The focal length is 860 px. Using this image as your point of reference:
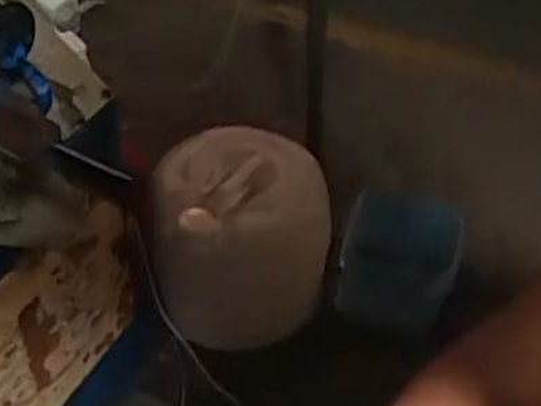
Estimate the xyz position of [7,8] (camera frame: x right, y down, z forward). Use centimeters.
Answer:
(-19.8, -14.6, 64.6)

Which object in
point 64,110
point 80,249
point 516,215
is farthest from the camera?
point 516,215

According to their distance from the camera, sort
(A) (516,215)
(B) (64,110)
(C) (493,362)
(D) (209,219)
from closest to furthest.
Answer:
1. (C) (493,362)
2. (B) (64,110)
3. (D) (209,219)
4. (A) (516,215)

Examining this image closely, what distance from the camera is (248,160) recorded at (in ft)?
4.98

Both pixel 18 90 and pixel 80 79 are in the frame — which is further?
pixel 80 79

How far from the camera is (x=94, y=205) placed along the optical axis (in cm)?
111.2

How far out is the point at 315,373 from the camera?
5.152 ft

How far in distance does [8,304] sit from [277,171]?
63.2cm

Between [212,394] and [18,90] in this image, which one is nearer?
[18,90]

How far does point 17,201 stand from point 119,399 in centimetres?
55.6

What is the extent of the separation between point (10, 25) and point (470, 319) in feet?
4.05

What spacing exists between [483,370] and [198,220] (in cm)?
111.9

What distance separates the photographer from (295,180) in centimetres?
153.5

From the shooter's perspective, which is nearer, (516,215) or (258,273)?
(258,273)

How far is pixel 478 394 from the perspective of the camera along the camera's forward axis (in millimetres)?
376

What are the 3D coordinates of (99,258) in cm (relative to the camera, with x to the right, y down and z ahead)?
(-23.8, 7.7, 118.8)

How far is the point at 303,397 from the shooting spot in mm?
1545

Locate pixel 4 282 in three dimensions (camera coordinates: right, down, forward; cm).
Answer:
(-31.2, 9.4, 99.6)

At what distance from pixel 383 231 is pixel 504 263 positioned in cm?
26.2

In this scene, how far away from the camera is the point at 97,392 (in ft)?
4.78

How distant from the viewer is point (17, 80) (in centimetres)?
73.3

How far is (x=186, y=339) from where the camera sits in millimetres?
1529

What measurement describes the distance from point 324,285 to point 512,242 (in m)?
0.40
